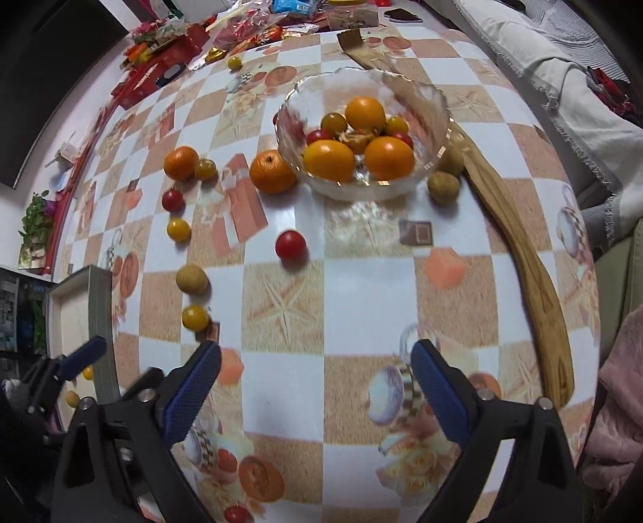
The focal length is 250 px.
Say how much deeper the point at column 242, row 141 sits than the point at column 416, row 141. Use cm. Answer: About 4.5 centimetres.
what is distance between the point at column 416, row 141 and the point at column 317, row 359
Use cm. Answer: About 18.8 centimetres.
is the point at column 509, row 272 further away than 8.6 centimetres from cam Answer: Yes.
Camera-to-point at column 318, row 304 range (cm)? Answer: About 16.7 centimetres.
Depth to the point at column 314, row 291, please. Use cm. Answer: About 17.0 centimetres.
